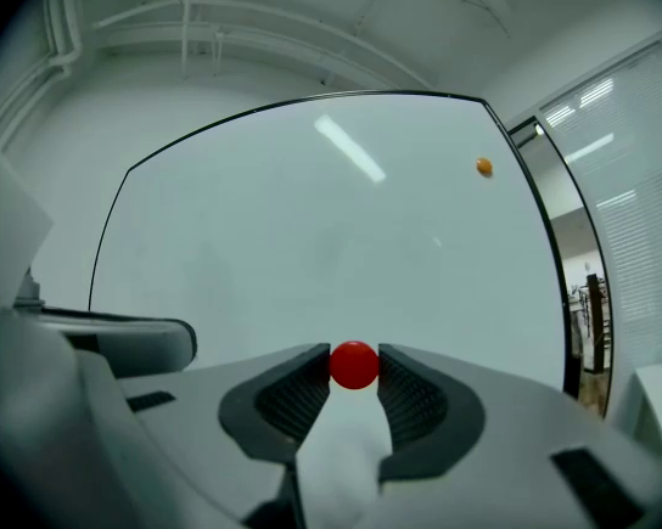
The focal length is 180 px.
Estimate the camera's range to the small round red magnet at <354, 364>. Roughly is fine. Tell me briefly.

Its depth is about 10 cm.

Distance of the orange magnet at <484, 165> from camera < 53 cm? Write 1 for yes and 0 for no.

1

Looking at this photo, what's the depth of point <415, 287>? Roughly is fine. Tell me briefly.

It's roughly 21 cm from the lens.

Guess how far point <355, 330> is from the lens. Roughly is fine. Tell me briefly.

It's about 21 cm away.

